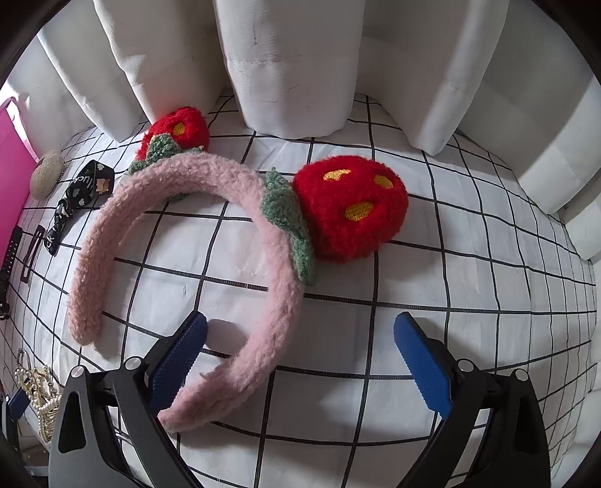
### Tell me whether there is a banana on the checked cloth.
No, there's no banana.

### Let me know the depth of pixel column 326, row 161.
approx. 11.1 cm

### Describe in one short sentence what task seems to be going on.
The gripper seems to be reaching to pick up a fluffy headband from a table.

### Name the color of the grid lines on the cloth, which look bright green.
They're black, not green.

